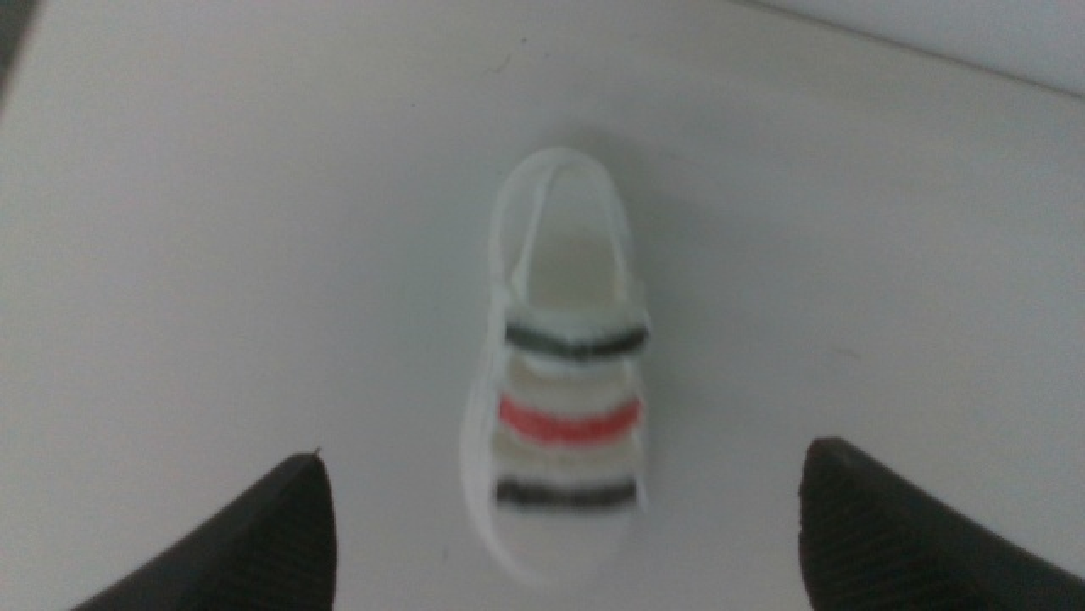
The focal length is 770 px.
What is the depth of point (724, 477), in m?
0.263
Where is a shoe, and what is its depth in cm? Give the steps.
Position in the image: (551, 440)
Opposite edges: (480, 366), (637, 370)
Span in pixels = sqrt((637 - 480)^2 + (370 - 366)^2) = 157 px
Physical span ≈ 5.2 cm
Depth = focal length * physical span / span in pixels = 770 * 5.2 / 157 = 25.5 cm
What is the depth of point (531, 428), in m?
0.241
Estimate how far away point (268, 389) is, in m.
0.249
